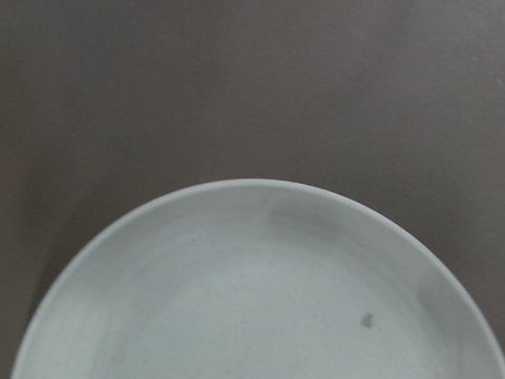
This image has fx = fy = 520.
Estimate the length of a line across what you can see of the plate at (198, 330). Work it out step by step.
True size ≈ 17.5 cm
Opposite edges: (38, 309), (478, 309)
Size in pixels = 478 − 38 = 440 px
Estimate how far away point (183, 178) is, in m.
0.25
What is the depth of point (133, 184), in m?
0.25
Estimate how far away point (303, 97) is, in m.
0.25
